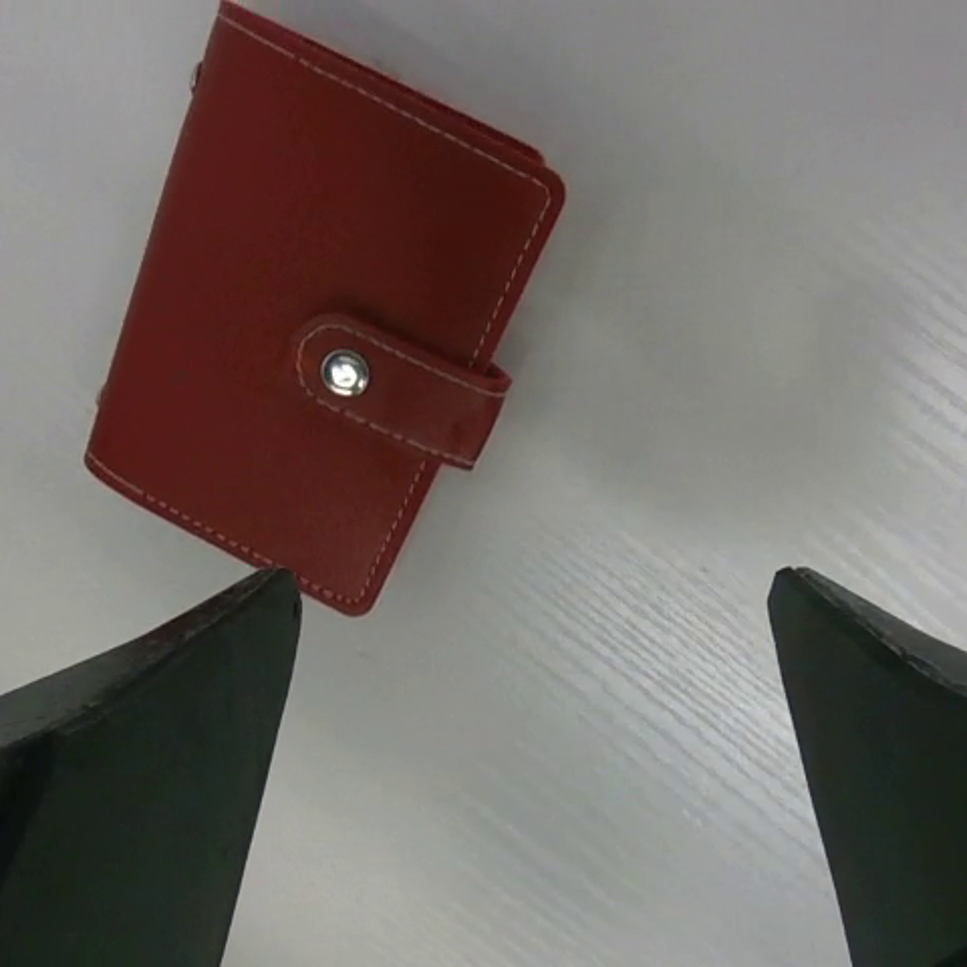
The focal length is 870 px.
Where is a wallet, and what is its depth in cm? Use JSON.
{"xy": [357, 210], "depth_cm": 17.0}
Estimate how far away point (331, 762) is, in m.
0.229
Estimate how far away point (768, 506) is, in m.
0.186
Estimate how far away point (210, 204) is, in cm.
17.4
